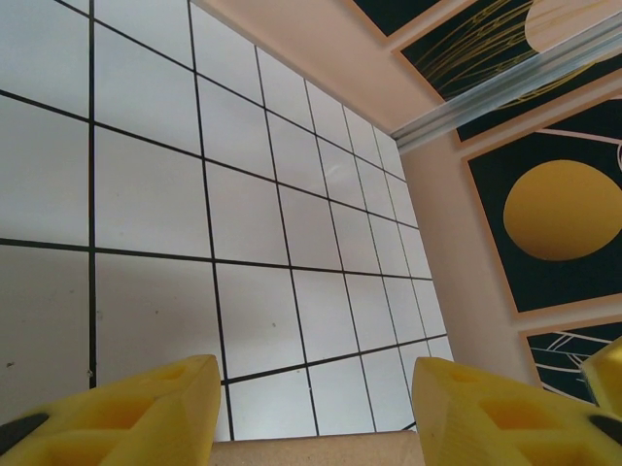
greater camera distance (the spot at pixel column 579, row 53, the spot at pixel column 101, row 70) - The spot at pixel column 579, row 53
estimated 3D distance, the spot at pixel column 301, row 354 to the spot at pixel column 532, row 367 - 49.4 centimetres
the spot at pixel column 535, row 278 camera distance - 67.4 centimetres
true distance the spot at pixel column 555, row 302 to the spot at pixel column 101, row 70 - 72.5 centimetres
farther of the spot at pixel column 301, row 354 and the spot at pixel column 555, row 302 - The spot at pixel column 555, row 302
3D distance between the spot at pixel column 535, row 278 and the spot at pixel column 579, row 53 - 39.9 centimetres
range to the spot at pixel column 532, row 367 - 65.8 centimetres
